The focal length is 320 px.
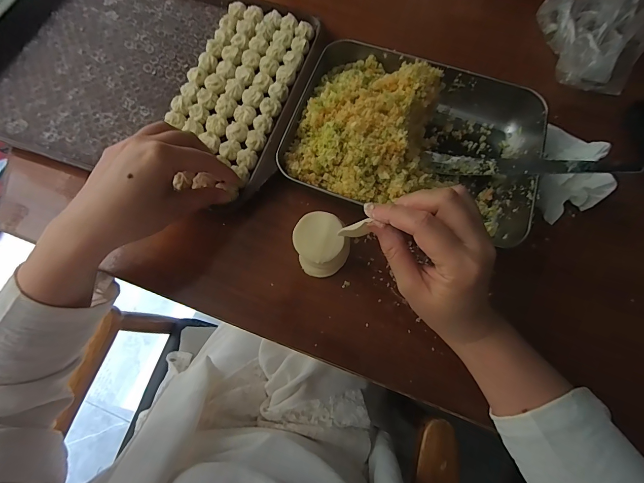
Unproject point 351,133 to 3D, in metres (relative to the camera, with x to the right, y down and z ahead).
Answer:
(0.029, -0.106, 0.317)

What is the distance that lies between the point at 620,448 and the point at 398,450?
35.0 cm

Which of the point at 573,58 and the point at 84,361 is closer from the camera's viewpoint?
the point at 573,58

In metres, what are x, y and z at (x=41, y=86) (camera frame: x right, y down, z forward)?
(-0.348, -0.193, 0.402)

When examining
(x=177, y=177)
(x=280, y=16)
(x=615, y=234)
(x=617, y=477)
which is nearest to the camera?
(x=617, y=477)

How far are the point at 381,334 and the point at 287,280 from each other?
10.7 cm

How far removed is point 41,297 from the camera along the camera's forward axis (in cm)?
25.7

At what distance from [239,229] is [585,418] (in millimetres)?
339

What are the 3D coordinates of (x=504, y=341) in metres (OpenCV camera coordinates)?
(0.147, 0.080, 0.260)

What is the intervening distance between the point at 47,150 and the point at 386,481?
1.765 feet

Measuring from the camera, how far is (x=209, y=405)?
459 mm

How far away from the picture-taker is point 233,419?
463 mm

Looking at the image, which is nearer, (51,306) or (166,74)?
(51,306)

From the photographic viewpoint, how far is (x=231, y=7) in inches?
16.91

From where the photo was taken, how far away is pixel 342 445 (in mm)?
443

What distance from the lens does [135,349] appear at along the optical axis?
1090 mm

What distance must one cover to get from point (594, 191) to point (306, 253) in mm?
306

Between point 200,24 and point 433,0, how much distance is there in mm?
342

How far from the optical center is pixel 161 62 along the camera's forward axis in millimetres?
412

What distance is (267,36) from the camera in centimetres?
41.6

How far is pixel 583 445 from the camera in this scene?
239 mm

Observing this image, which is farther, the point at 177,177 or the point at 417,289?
the point at 177,177

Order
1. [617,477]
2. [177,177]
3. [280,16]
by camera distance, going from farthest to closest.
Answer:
1. [280,16]
2. [177,177]
3. [617,477]
